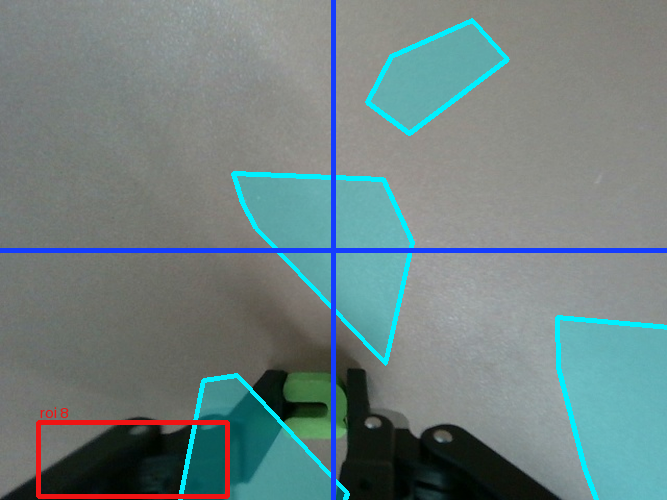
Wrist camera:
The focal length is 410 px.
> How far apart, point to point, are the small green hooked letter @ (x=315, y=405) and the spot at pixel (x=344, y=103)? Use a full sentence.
The spot at pixel (x=344, y=103) lies at a distance from the small green hooked letter @ (x=315, y=405) of about 11.0 cm.
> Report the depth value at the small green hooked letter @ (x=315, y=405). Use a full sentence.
The small green hooked letter @ (x=315, y=405) is at a depth of 15.0 cm.
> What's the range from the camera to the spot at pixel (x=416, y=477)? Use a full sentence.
Measured from the camera, the spot at pixel (x=416, y=477) is 10.6 cm away.
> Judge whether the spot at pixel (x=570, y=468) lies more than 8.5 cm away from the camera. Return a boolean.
True
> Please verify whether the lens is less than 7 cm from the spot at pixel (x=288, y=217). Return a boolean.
False
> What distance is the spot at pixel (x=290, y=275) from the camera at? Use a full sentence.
Measured from the camera, the spot at pixel (x=290, y=275) is 14.6 cm away.
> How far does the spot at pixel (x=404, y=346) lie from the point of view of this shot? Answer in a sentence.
The camera's distance to the spot at pixel (x=404, y=346) comes out to 15.2 cm.
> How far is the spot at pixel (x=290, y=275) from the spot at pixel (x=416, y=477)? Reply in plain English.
Straight-line distance, the spot at pixel (x=290, y=275) to the spot at pixel (x=416, y=477): 7.5 cm.
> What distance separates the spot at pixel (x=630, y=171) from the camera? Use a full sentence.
From the lens, the spot at pixel (x=630, y=171) is about 15.0 cm away.
